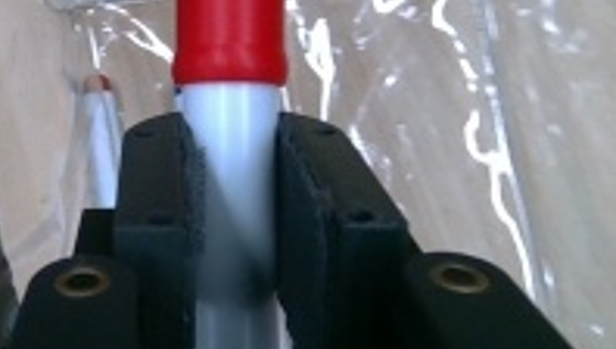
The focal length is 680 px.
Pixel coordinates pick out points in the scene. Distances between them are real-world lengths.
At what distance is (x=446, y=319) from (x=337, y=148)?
3.3cm

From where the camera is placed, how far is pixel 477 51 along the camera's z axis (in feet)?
1.092

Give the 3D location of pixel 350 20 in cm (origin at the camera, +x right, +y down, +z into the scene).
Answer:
(1.9, -7.3, 32.5)

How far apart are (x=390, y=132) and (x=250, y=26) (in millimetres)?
234

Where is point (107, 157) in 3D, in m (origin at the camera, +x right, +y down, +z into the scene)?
(-0.092, -0.008, 0.301)

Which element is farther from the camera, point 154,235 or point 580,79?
point 580,79

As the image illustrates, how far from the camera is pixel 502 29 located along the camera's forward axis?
0.336 meters

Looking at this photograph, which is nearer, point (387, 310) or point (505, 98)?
point (387, 310)

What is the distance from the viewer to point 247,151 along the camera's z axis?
0.311 ft

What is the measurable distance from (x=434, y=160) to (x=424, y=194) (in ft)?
0.054

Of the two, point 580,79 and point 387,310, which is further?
point 580,79

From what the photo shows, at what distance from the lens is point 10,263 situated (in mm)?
294

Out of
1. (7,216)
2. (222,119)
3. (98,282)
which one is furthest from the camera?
(7,216)

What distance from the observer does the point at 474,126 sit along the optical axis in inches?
13.00

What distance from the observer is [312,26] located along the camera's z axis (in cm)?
32.2

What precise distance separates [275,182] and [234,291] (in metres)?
0.016

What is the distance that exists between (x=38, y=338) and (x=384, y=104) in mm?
277

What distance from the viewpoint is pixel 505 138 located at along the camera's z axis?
0.332 meters

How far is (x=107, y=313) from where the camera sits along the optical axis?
62 millimetres

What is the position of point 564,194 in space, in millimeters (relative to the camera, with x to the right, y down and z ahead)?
(113, 8, 335)

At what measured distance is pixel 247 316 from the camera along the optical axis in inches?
3.70

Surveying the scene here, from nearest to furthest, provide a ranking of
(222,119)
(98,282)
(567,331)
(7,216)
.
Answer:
1. (98,282)
2. (222,119)
3. (7,216)
4. (567,331)

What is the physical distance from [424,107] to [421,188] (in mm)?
37
